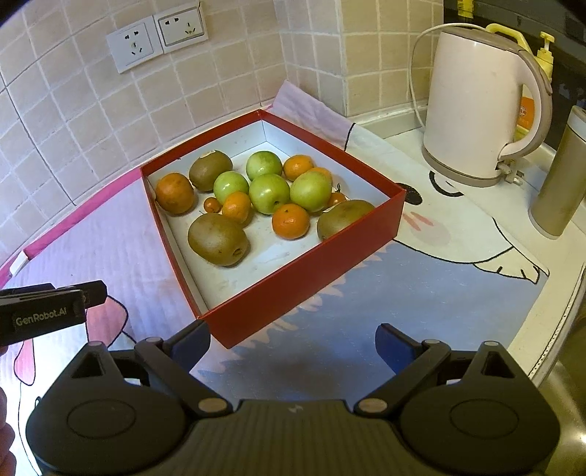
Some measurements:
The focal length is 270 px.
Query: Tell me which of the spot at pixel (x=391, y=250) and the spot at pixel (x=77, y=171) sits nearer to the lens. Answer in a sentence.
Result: Comparing the spot at pixel (x=391, y=250) and the spot at pixel (x=77, y=171), the smaller distance from the camera belongs to the spot at pixel (x=391, y=250).
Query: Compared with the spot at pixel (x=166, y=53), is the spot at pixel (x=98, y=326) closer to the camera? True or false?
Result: true
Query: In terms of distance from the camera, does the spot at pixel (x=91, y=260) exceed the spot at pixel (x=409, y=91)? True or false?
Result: false
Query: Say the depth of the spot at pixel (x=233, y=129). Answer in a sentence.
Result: The depth of the spot at pixel (x=233, y=129) is 16.2 inches.
